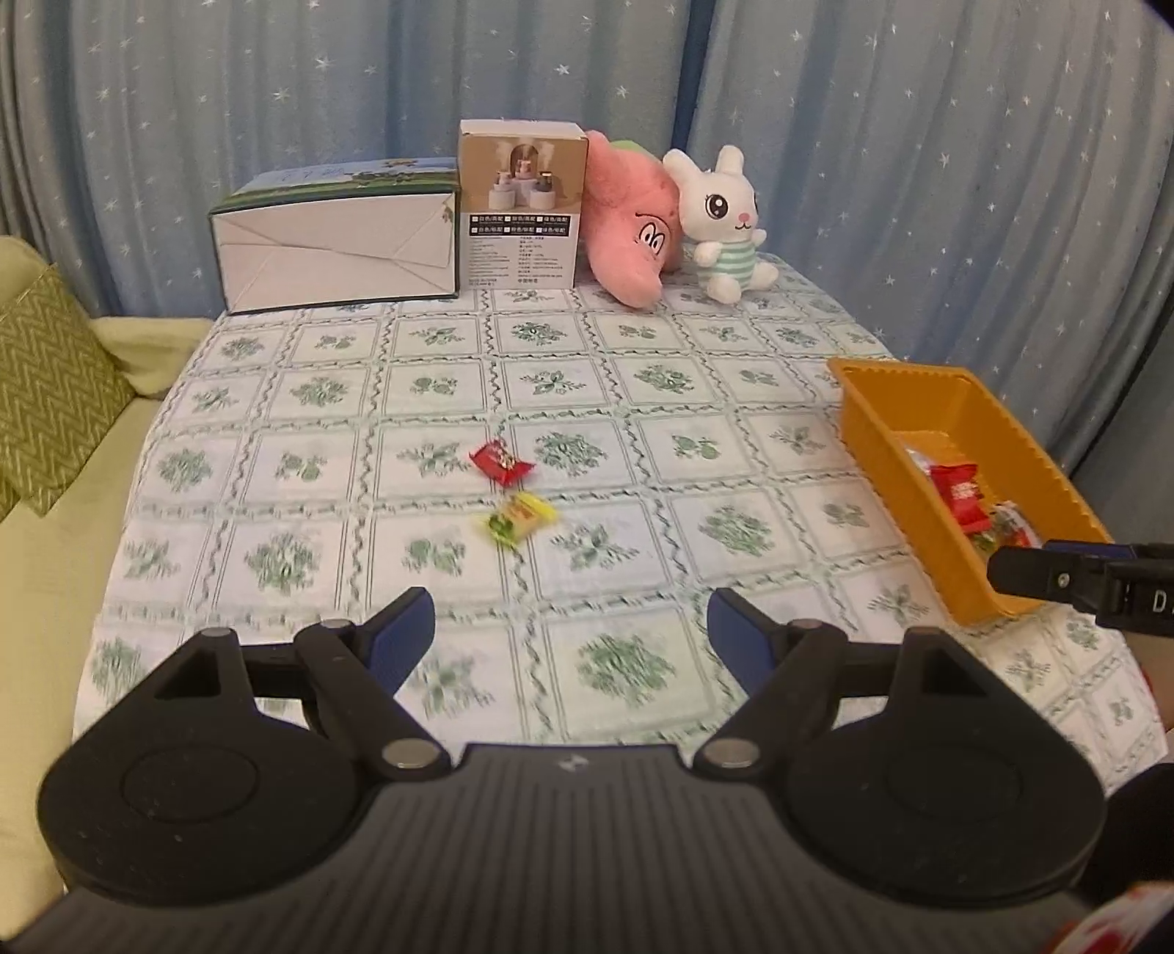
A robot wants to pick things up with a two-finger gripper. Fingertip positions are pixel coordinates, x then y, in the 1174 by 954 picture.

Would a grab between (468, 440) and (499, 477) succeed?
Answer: No

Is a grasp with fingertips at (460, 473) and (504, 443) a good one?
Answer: Yes

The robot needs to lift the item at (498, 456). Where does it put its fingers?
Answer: [[441, 465], [561, 470]]

